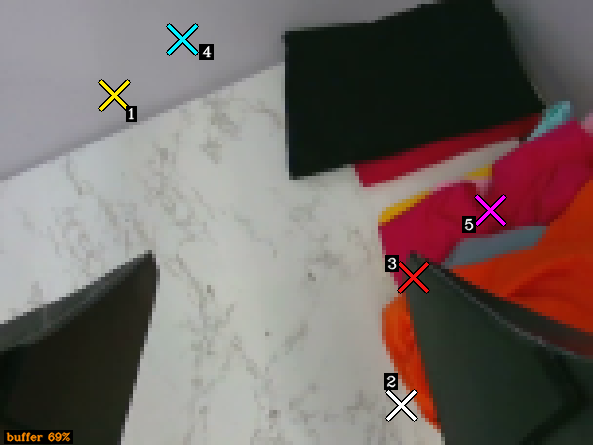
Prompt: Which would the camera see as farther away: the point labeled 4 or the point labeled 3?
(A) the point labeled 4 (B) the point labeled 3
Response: (A) the point labeled 4

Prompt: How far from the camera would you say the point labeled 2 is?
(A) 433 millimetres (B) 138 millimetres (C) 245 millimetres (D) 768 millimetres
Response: (A) 433 millimetres

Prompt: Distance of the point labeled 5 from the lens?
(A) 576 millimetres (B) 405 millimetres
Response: (B) 405 millimetres

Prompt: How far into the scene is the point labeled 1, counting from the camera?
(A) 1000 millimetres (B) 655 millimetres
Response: (B) 655 millimetres

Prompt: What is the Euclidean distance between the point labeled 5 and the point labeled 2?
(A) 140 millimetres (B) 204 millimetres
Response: (B) 204 millimetres

